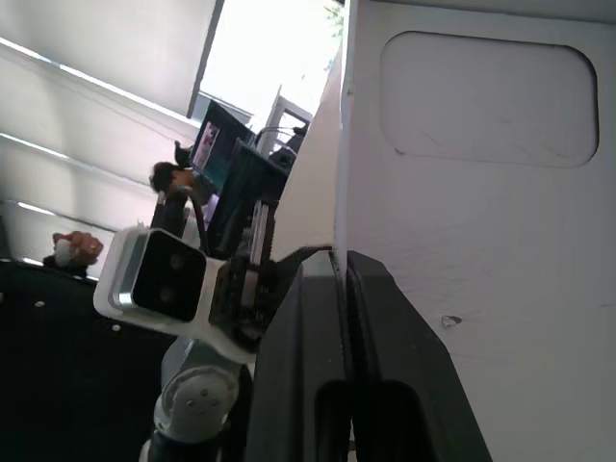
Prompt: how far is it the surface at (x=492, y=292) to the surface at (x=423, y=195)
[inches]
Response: 1.7in.

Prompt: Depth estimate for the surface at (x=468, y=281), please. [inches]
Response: 5.4in.

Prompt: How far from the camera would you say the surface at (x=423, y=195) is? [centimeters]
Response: 14.6cm.

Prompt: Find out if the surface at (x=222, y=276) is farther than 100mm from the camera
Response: Yes.

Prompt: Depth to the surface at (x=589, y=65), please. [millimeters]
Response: 171mm.

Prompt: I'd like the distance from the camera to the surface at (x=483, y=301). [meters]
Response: 0.134m.

